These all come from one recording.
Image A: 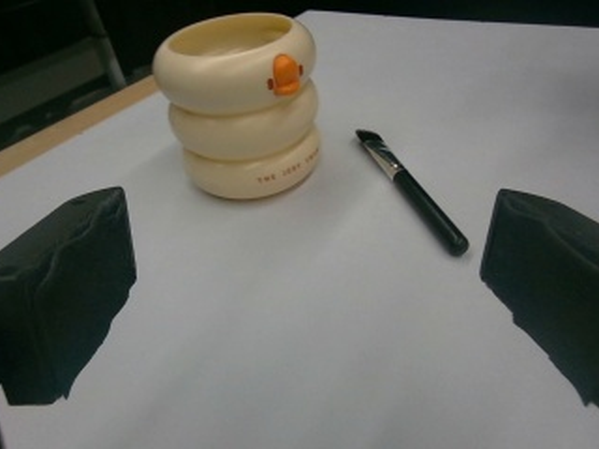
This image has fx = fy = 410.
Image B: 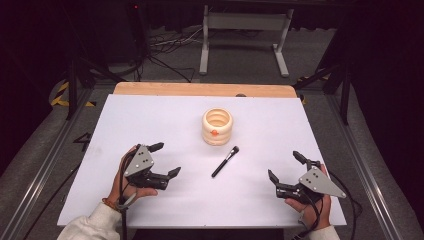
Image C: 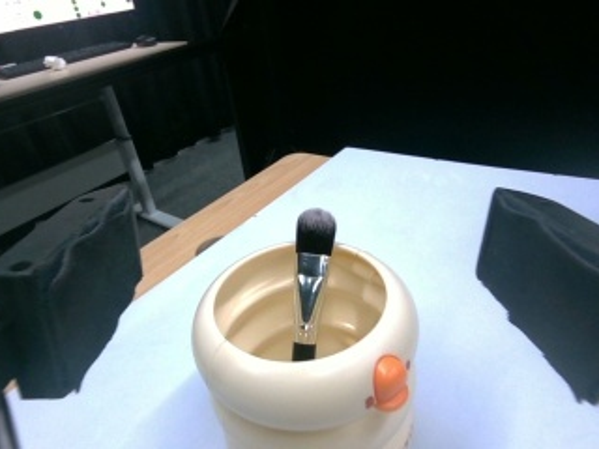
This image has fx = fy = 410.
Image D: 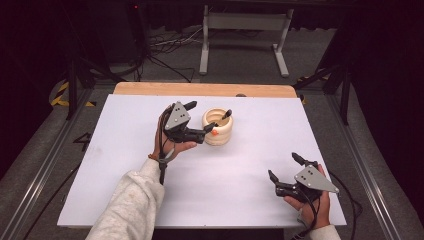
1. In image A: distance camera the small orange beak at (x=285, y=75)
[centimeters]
The small orange beak at (x=285, y=75) sits about 22.4 cm away.
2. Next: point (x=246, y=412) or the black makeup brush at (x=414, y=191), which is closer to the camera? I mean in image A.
That would be point (x=246, y=412).
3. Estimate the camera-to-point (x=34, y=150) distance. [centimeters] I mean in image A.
Close to 40.3 cm.
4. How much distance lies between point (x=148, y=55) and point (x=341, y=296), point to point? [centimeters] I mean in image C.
I get 116.5 cm.
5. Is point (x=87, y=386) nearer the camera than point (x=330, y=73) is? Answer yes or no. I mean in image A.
Yes
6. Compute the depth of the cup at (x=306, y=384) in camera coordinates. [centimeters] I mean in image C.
Estimated at 15.0 cm.
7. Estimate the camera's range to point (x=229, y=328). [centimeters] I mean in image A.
Roughly 20.4 cm from the viewpoint.
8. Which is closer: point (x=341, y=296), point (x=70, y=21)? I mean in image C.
The nearer one is point (x=341, y=296).
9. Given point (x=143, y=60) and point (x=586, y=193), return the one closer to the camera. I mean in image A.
It looks like point (x=586, y=193) is nearer.
